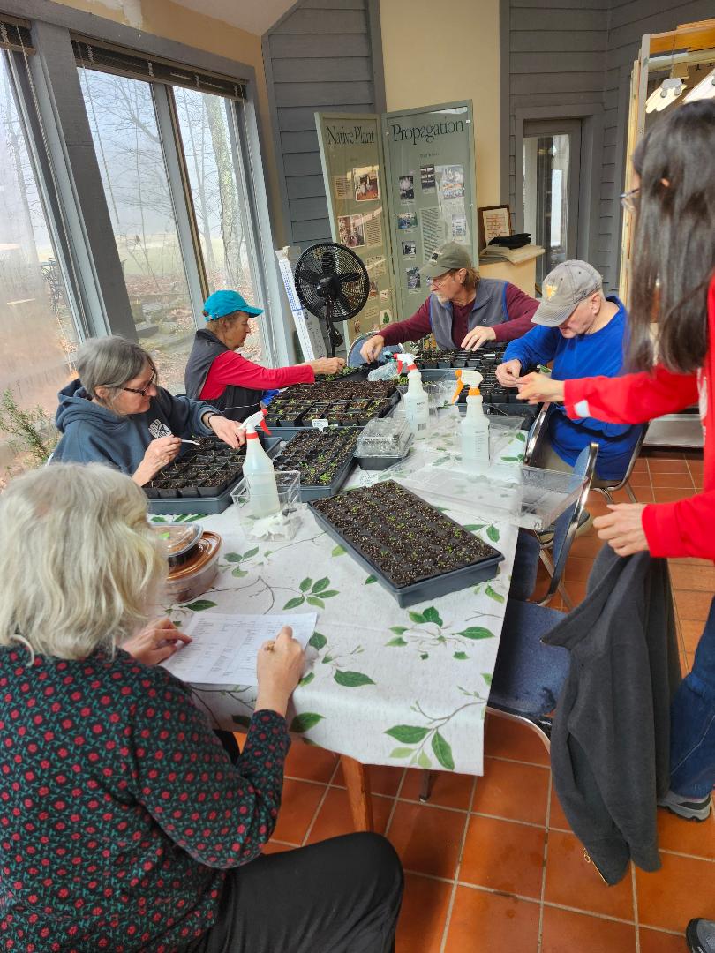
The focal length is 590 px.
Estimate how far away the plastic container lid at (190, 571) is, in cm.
138.1
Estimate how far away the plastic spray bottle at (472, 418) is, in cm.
180.8
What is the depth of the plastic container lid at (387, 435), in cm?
201.6
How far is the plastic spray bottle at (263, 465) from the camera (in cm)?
165.4
